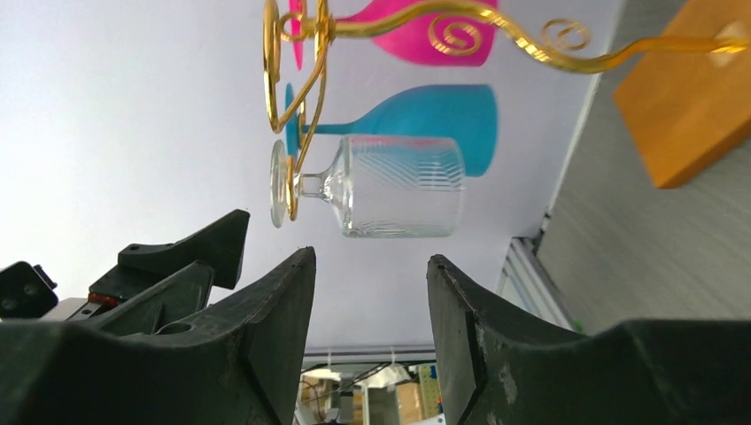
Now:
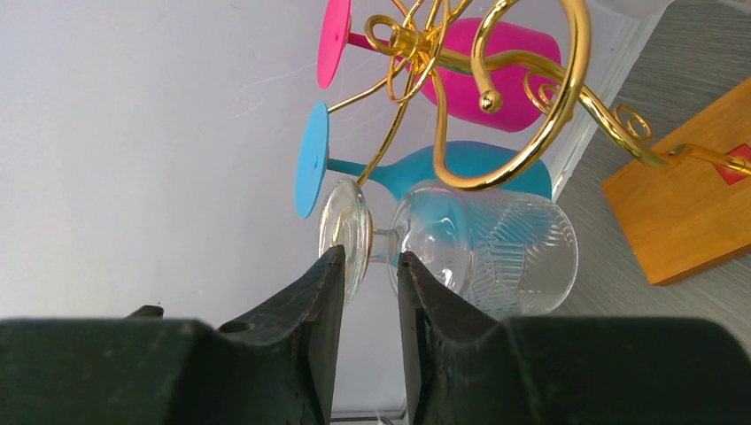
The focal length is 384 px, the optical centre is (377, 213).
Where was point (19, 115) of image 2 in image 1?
[136, 136]
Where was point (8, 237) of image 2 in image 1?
[151, 222]
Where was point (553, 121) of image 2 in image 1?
moved
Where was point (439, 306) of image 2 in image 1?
on the gripper
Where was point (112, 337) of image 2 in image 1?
on the gripper
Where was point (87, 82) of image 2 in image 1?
[168, 102]
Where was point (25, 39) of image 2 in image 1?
[126, 82]
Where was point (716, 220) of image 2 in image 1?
[708, 109]
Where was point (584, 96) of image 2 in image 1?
[499, 21]
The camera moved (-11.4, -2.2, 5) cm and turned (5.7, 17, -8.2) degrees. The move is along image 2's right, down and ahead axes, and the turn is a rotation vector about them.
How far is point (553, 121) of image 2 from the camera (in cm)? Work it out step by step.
Match in image 1: it moved, so can't triangulate
Depth ≈ 8.3 cm
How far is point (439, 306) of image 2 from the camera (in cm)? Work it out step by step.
Match in image 1: it moves with the camera, so can't triangulate
Depth ≈ 8.7 cm
